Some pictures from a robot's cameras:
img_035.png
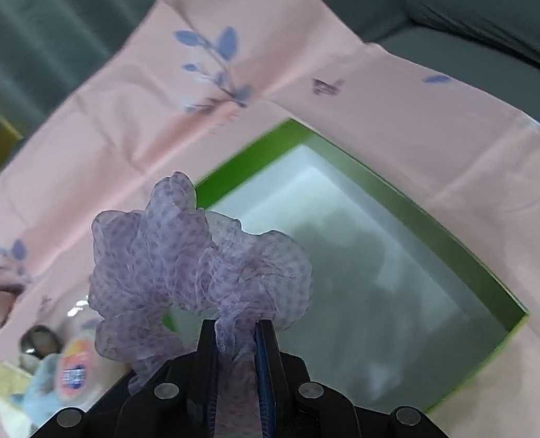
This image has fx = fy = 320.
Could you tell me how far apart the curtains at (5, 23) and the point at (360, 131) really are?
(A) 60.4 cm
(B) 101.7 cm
(B)
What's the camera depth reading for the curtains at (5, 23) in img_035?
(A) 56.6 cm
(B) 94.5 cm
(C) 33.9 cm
(A)
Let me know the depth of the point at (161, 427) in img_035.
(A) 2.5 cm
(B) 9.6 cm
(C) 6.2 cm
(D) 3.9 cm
(C)
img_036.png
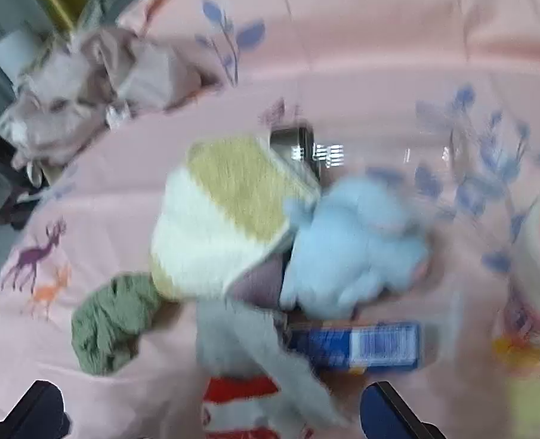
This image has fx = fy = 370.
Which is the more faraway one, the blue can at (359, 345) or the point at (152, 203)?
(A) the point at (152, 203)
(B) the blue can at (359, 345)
(A)
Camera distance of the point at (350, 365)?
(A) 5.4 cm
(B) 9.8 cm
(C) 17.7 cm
(C)
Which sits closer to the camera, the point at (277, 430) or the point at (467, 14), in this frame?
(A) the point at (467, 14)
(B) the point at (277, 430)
(B)
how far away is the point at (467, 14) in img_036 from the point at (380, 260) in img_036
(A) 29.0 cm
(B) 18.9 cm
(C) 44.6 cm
(C)
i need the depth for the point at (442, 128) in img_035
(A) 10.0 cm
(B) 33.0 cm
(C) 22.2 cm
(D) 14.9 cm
(B)
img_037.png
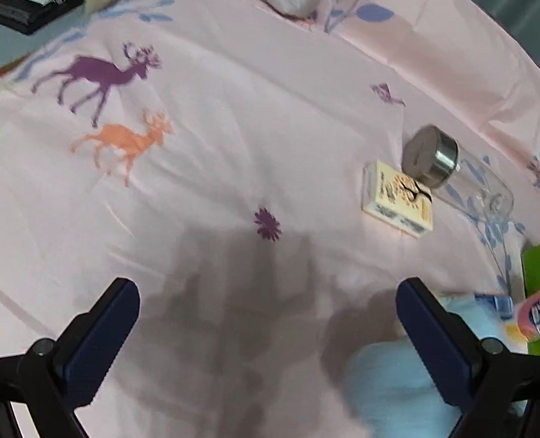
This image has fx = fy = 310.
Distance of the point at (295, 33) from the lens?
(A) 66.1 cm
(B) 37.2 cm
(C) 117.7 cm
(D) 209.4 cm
(B)
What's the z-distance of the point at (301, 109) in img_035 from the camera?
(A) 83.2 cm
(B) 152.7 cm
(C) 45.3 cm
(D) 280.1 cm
(C)
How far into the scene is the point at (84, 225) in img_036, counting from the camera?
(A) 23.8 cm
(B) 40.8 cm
(B)
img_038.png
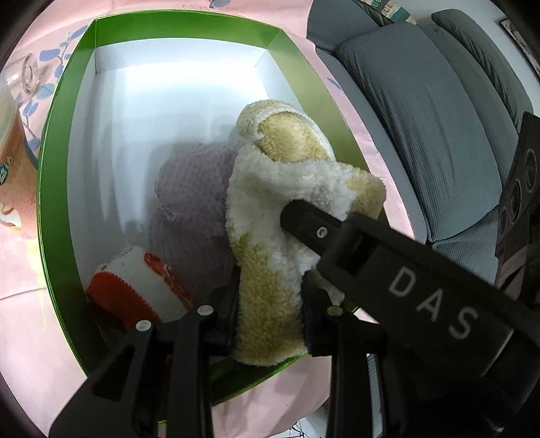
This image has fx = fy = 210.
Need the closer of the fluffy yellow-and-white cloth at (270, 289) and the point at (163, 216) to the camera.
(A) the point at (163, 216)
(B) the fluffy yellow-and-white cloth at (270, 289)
(B)
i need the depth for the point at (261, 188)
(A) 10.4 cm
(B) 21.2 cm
(A)
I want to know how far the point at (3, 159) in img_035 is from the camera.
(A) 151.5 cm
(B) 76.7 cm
(B)
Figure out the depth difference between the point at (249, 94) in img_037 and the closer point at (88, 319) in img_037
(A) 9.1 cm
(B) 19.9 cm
(B)
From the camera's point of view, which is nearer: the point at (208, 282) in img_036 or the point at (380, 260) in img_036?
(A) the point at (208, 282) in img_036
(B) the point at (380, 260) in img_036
(B)
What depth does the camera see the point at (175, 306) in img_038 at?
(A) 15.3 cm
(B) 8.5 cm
(B)
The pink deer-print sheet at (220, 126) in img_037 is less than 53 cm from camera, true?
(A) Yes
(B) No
(A)
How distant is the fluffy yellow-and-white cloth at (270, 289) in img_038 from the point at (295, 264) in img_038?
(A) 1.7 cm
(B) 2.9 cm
(A)
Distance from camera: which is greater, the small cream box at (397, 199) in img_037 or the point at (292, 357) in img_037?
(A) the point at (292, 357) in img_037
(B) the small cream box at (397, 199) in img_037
(B)
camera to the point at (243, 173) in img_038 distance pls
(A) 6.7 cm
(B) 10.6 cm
(B)
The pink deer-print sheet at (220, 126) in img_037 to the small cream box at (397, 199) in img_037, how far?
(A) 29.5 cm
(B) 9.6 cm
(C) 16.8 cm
(C)
